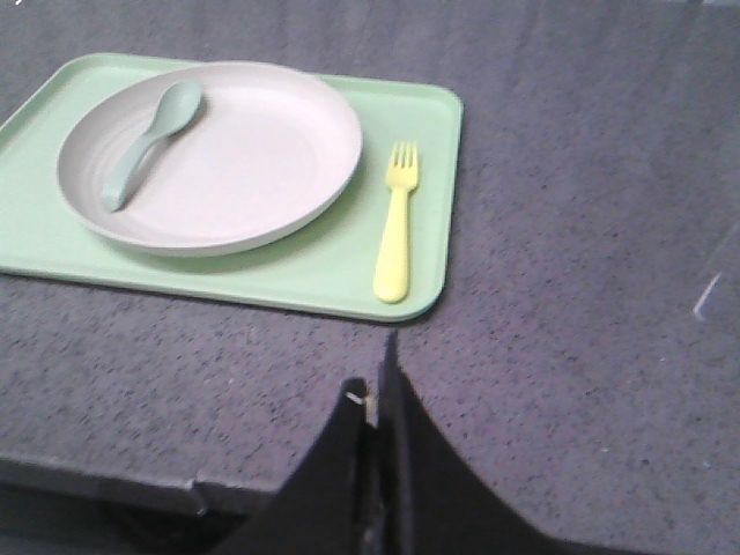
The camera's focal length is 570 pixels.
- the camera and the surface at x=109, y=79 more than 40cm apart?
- yes
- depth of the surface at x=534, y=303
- 36.7cm
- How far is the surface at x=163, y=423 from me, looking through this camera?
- 31.1cm
